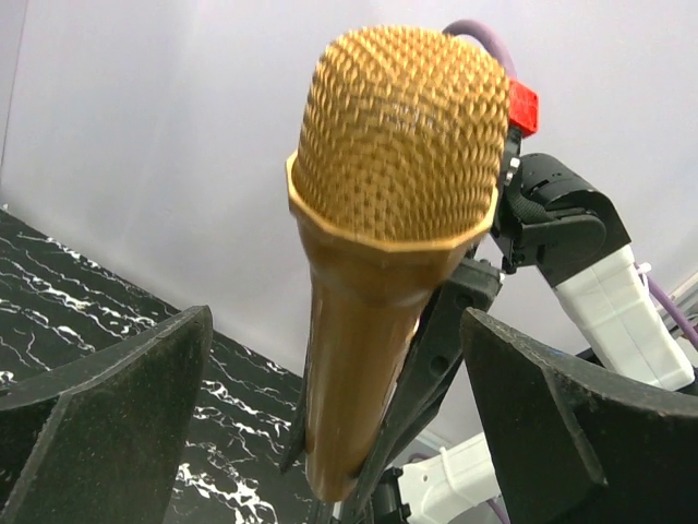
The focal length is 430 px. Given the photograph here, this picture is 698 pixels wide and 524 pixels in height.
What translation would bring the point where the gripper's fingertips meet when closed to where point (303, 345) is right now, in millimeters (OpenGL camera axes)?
(-65, -126, -622)

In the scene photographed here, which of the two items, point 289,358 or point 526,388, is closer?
point 526,388

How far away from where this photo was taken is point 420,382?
196mm

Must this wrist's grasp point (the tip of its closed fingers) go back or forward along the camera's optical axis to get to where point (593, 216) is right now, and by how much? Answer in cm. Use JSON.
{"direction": "forward", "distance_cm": 10.5}

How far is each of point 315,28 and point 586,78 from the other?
1.135 ft

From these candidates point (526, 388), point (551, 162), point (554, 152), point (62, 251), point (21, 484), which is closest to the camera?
point (21, 484)

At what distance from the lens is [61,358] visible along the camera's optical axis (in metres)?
0.570

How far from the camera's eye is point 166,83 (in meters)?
0.618

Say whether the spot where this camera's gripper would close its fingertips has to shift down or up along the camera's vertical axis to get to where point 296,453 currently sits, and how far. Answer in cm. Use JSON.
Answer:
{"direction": "down", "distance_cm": 7.2}

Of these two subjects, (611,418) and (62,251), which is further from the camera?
(62,251)

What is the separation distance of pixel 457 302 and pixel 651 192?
1.809ft

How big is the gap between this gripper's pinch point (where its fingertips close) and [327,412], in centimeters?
3.9

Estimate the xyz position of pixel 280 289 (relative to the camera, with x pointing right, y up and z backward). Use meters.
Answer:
(-0.102, -0.041, -0.730)

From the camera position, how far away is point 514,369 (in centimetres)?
10.5

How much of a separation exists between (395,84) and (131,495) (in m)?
0.101

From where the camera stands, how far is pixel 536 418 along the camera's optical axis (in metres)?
0.093

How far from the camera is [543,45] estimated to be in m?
0.515

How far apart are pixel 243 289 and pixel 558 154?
529mm

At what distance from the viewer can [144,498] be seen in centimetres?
9.9

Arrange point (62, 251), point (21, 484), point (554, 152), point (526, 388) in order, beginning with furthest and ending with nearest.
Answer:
point (62, 251) > point (554, 152) > point (526, 388) > point (21, 484)

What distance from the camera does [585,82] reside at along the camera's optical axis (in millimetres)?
525

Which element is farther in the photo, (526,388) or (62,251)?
(62,251)

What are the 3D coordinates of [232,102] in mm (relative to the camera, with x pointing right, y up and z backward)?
(-156, 235, -613)

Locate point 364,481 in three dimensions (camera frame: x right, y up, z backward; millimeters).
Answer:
(11, -99, -194)

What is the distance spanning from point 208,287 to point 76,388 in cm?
70.2

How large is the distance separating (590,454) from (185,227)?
712 millimetres

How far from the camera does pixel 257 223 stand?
0.685m
